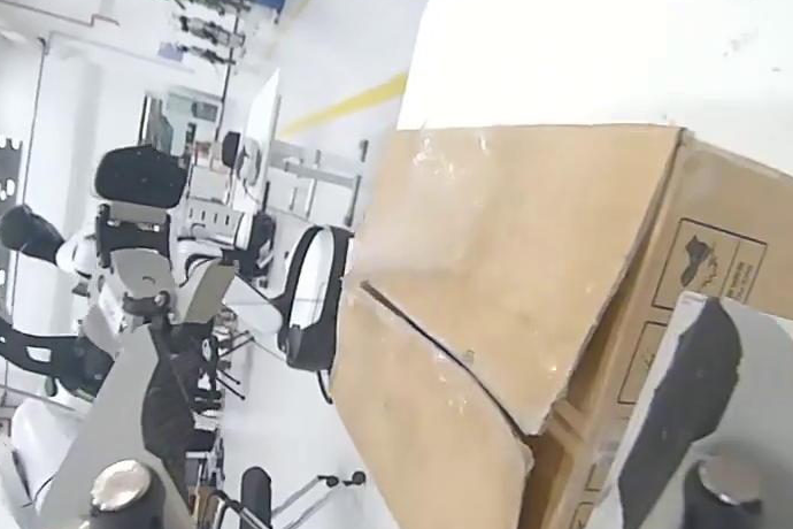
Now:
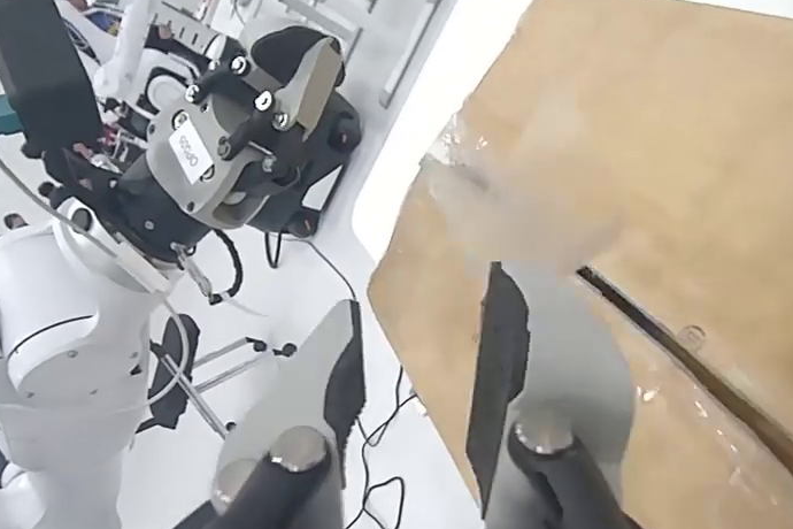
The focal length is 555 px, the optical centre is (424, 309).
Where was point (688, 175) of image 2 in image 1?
[460, 246]
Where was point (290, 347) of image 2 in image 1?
[358, 475]
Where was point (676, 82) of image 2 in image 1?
[450, 185]
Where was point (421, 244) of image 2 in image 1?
[351, 345]
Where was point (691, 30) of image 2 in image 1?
[453, 147]
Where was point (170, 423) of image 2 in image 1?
out of view
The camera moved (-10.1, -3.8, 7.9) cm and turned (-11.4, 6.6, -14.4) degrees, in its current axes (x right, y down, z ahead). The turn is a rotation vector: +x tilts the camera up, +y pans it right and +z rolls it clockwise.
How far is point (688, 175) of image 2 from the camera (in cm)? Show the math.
Match in image 1: (460, 246)
Lens distortion: too large to triangulate
Estimated depth ≈ 20.8 cm
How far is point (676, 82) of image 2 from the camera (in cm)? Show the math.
Match in image 1: (450, 185)
Lens distortion: too large to triangulate
Estimated depth ≈ 22.6 cm
